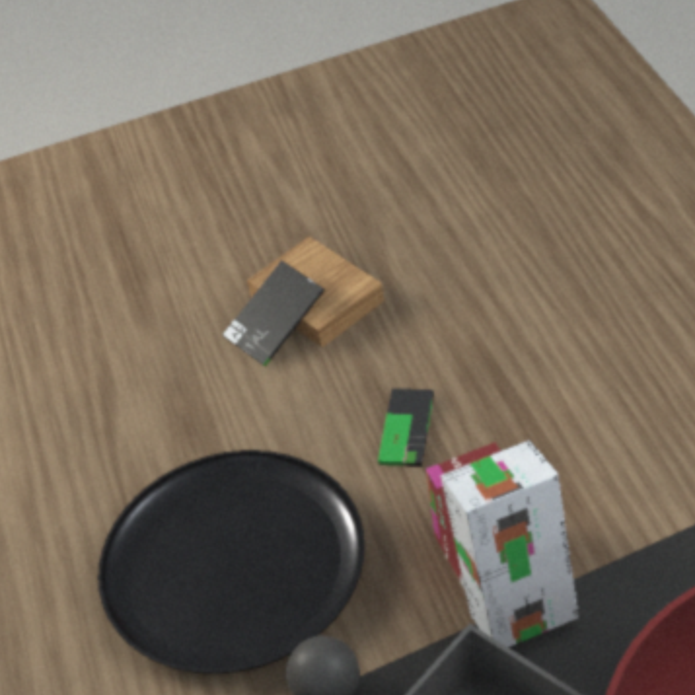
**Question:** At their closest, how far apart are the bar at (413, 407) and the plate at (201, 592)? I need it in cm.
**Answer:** 3.5 cm

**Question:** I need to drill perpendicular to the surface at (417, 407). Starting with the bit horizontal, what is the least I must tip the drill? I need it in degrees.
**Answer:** 89 deg

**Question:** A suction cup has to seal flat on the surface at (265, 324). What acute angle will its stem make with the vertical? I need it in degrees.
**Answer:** 24 deg

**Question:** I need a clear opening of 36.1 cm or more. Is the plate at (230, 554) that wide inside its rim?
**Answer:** no

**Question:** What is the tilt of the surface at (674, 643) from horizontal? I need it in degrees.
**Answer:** 78 deg

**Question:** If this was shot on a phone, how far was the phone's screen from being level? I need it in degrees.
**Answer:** 45 deg

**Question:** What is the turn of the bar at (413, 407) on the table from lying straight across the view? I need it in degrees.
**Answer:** 81 deg

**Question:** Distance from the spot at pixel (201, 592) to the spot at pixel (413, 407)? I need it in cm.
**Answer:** 19.7 cm

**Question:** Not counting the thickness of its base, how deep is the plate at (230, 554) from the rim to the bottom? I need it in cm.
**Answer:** 1.0 cm

